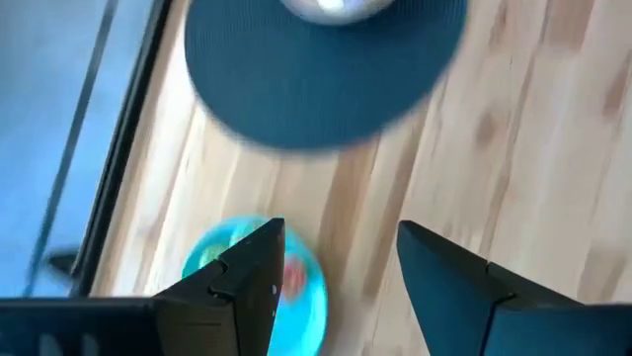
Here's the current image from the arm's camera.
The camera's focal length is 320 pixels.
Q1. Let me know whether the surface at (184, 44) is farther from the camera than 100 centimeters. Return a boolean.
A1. False

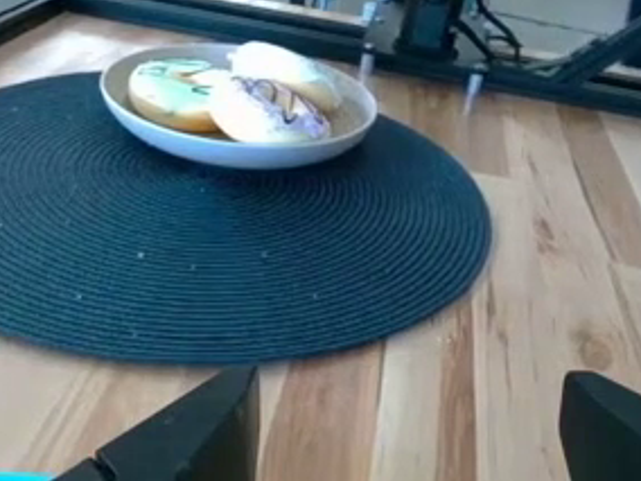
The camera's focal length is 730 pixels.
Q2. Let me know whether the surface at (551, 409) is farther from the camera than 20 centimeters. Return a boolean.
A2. True

